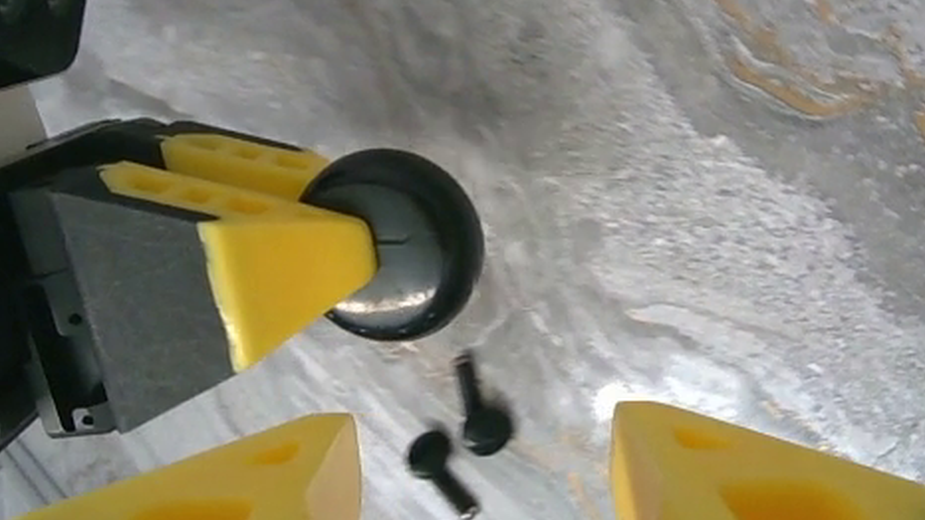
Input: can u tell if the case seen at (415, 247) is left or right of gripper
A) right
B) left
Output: B
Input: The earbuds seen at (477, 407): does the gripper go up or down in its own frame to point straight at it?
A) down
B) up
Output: A
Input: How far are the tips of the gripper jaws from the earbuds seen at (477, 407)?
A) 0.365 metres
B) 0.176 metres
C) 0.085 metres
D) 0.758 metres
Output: B
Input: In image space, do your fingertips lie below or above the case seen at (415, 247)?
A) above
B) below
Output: B
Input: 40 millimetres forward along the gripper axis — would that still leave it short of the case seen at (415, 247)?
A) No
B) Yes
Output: B
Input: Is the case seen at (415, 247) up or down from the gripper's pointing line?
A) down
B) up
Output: A
